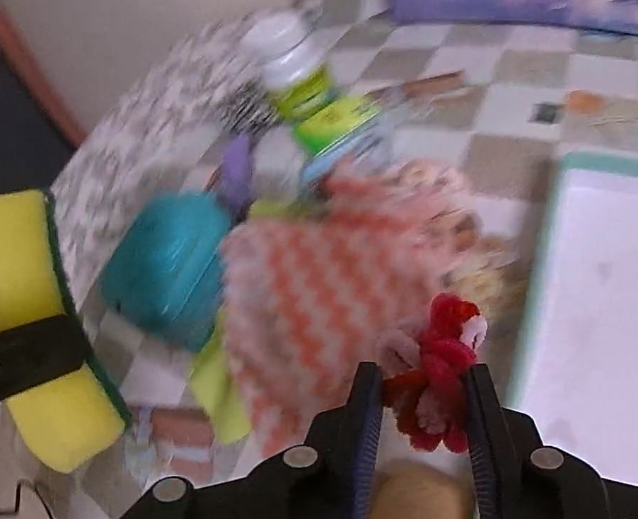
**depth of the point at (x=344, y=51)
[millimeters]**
448 millimeters.

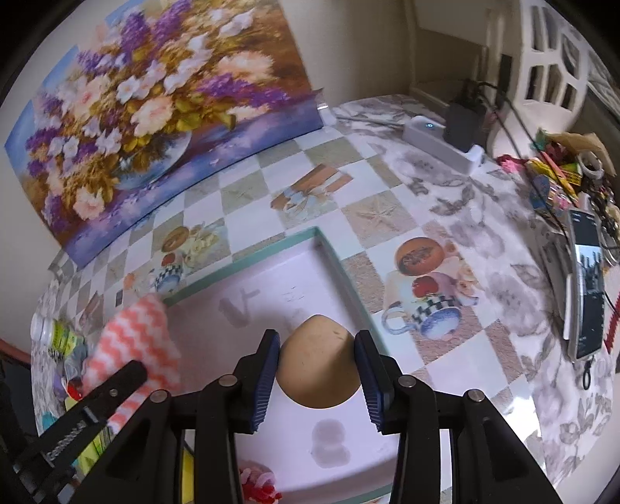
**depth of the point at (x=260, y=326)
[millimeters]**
213 millimeters.

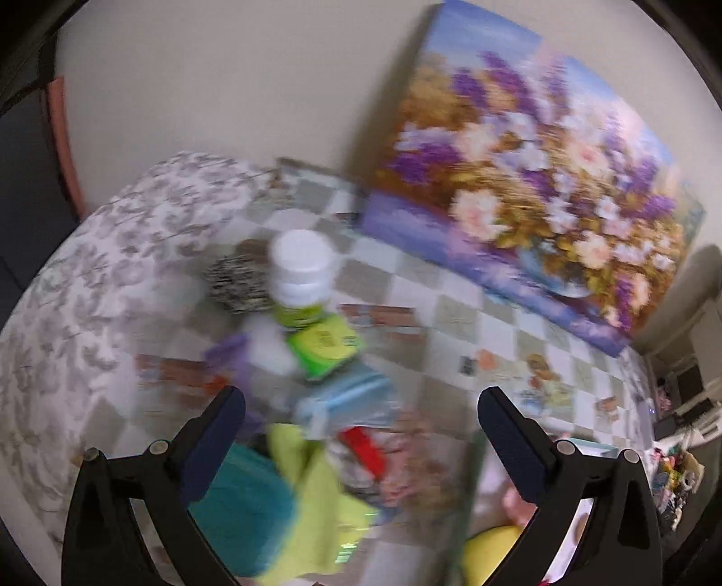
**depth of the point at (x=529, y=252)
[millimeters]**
346 millimeters.

